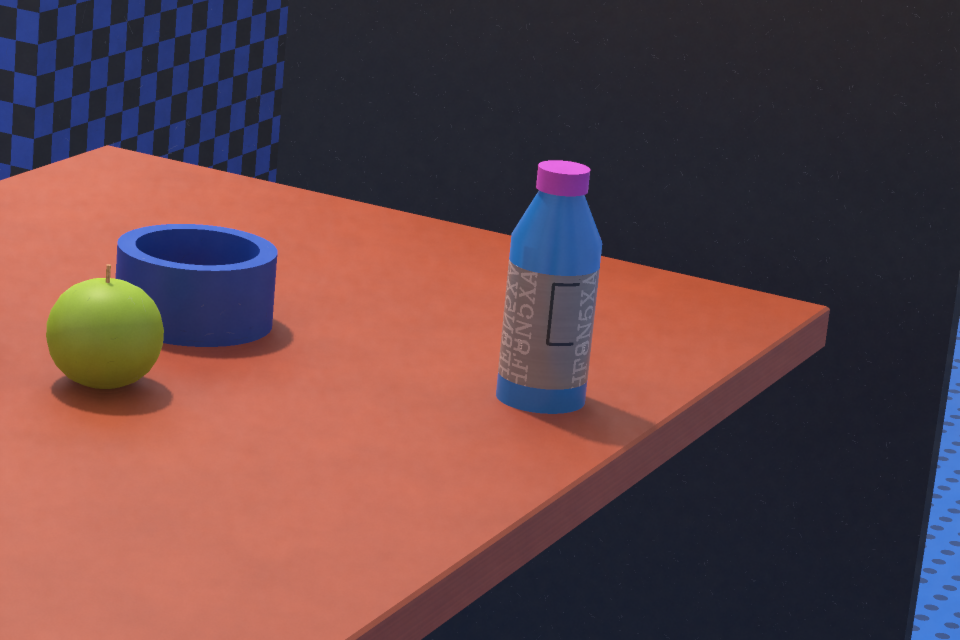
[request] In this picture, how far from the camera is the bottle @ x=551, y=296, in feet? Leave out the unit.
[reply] 5.3
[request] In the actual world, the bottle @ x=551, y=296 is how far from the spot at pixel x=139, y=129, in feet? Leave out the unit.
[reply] 5.8
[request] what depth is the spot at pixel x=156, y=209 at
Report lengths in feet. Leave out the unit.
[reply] 6.4
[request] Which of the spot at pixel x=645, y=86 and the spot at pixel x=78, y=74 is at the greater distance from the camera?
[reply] spot at pixel x=78, y=74
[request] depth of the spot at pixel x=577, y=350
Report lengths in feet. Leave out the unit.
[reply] 5.3
